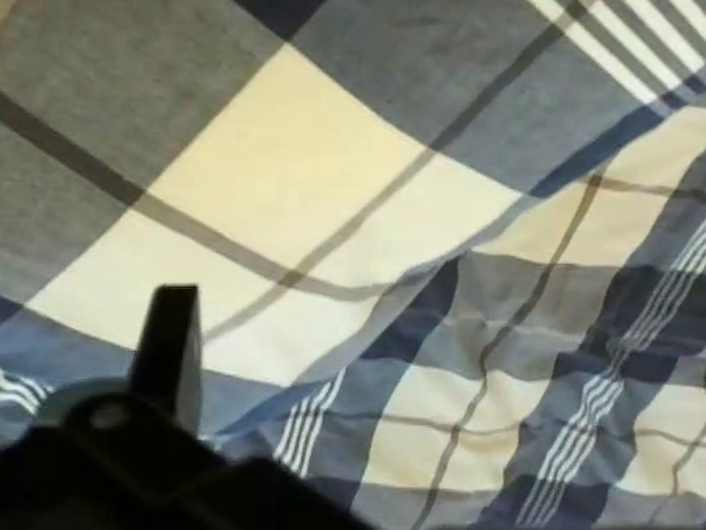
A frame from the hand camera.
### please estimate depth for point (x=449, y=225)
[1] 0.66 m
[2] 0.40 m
[2] 0.40 m

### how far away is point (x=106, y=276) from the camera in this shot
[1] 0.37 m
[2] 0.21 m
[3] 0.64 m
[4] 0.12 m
[1] 0.37 m

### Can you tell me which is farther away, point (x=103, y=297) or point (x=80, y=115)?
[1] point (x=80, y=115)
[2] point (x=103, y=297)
[2] point (x=103, y=297)

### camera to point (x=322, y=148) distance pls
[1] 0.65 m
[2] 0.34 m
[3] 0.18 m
[2] 0.34 m

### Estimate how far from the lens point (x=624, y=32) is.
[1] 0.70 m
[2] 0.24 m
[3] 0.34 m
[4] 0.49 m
[3] 0.34 m

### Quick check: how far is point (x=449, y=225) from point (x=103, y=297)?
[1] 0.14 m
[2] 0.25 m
[1] 0.14 m

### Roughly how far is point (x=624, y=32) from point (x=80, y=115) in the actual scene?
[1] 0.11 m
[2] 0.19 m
[2] 0.19 m

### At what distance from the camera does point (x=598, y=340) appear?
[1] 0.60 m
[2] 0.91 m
[2] 0.91 m

